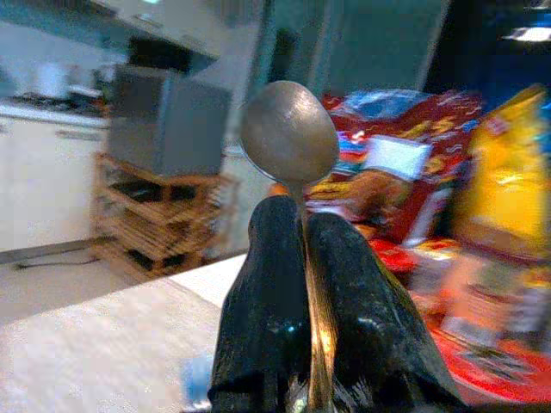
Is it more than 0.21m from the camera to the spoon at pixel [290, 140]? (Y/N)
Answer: N.
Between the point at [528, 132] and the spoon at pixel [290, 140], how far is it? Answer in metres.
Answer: About 0.309m.
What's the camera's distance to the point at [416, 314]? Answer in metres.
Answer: About 0.065m.
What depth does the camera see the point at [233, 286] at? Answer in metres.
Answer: About 0.070m.
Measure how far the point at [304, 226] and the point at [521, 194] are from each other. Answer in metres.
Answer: About 0.311m.
